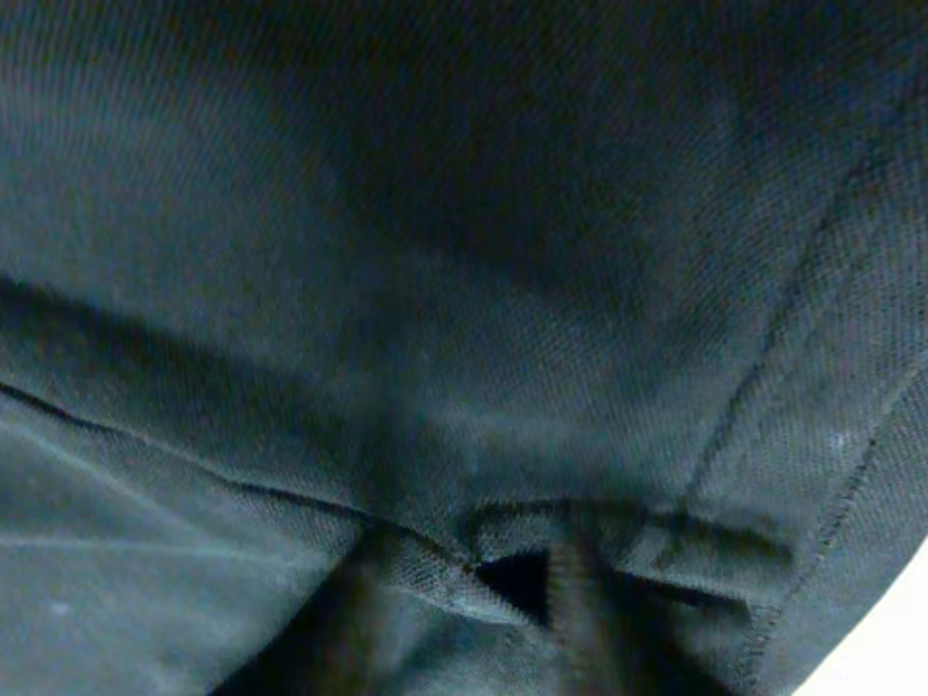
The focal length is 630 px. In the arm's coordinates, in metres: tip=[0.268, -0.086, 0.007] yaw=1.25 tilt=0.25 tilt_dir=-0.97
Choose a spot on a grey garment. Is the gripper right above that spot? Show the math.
Grey garment: at (435, 273)
Spot straight below the gripper: (483, 506)
Offset right in the image ≈ -0.008 m
Offset up in the image ≈ 0.042 m
Image right, in the arm's axes = (cos(yaw), sin(yaw)) = (cos(1.25), sin(1.25)) = (0.315, 0.949)
Image up, in the arm's axes = (-sin(yaw), cos(yaw)) = (-0.949, 0.315)
Move = offset right × image right + offset up × image up = -0.008 × (0.315, 0.949) + 0.042 × (-0.949, 0.315) = (-0.042, 0.006) m
Target = tip + move = (0.268, -0.086) + (-0.042, 0.006) = (0.226, -0.080) m
Distance to move = √((-0.042)² + 0.006²) = 0.042 m
Lined up (within 0.02 m)? 0.042 ≥ 0.02, so no
